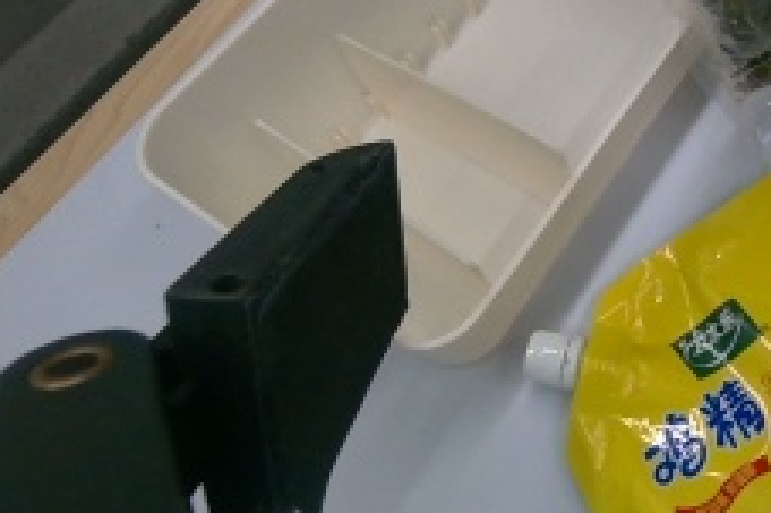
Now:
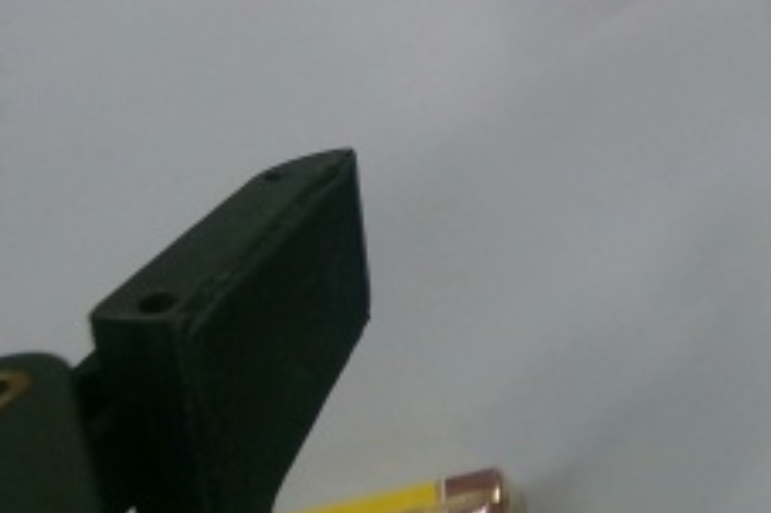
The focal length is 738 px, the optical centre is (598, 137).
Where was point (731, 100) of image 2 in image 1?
out of view
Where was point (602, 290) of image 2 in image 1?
out of view
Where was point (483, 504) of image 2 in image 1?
out of view
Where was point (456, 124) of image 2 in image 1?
out of view
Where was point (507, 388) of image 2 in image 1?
out of view
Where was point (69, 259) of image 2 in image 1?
out of view
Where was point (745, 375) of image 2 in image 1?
out of view
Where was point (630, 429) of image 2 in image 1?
out of view
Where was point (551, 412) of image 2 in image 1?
out of view
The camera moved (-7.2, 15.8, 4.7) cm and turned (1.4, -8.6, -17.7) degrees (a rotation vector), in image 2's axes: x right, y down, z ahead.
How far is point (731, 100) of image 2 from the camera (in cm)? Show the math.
Same point in image 1: out of view, so can't triangulate
Depth ≈ 21.3 cm
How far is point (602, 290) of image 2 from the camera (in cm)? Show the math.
Same point in image 1: out of view, so can't triangulate
Depth ≈ 18.3 cm
